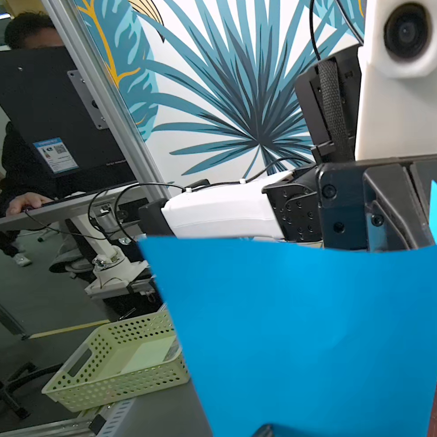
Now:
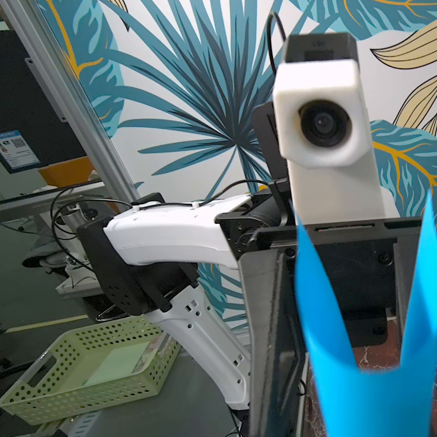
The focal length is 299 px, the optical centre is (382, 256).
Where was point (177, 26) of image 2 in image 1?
[207, 36]
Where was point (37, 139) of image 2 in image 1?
[76, 145]
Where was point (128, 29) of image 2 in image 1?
[163, 40]
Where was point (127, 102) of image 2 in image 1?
[161, 107]
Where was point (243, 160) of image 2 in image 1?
[266, 158]
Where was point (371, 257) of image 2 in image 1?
moved
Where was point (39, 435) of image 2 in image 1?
[80, 420]
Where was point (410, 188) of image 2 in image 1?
hidden
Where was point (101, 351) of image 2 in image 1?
[132, 345]
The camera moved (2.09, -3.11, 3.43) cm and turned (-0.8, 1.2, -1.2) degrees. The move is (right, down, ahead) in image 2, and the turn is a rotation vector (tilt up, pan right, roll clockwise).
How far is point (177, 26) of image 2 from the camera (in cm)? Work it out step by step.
Same point in image 1: (207, 36)
Lens distortion: small, but non-square pixels can throw off triangulation
Estimated depth ≈ 50.5 cm
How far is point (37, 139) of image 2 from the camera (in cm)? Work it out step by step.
Same point in image 1: (76, 145)
Lens distortion: small, but non-square pixels can throw off triangulation
Estimated depth ≈ 64.2 cm
